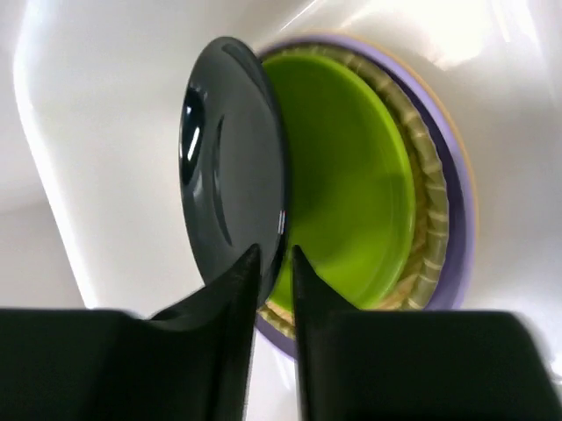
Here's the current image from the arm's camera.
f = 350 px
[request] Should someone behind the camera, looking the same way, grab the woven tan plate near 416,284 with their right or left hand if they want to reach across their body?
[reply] Left
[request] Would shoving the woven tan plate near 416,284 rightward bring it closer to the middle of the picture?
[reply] No
